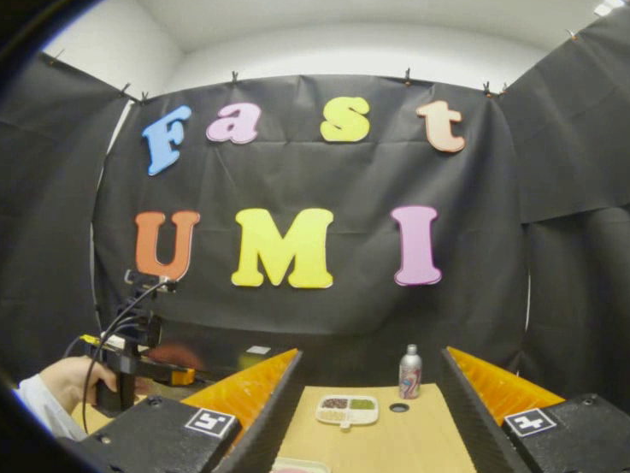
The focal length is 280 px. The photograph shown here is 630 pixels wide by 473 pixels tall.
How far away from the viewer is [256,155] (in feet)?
3.29

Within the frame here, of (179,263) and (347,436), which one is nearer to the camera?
(347,436)

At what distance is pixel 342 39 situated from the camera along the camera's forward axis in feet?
4.70

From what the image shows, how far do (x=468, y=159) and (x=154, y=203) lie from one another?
4.176 feet

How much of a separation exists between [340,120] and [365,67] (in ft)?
1.38

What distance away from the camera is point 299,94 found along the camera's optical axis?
3.408 feet

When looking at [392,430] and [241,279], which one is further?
[241,279]

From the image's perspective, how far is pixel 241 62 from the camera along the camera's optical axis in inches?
59.08

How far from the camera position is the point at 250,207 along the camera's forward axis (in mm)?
966

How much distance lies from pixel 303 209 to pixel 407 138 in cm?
49.8

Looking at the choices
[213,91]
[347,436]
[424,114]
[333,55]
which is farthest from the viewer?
[333,55]

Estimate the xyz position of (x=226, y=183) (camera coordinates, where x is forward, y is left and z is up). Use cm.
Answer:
(99.5, 34.3, 22.5)

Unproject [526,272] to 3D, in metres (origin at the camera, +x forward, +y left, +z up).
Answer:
(0.779, -0.759, -0.146)

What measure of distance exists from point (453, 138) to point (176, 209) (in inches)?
44.46

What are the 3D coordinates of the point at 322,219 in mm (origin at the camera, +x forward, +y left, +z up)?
(932, -25, 65)

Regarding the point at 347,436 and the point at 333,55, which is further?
the point at 333,55

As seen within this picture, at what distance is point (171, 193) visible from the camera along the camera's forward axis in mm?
1019

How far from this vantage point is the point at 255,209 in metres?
0.96

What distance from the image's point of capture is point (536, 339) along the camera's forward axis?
0.65m

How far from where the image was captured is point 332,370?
83.8cm

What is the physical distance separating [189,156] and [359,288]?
90.7cm

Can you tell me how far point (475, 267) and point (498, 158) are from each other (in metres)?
0.52

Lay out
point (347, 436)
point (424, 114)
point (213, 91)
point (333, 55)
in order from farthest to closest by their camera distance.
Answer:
1. point (333, 55)
2. point (213, 91)
3. point (424, 114)
4. point (347, 436)
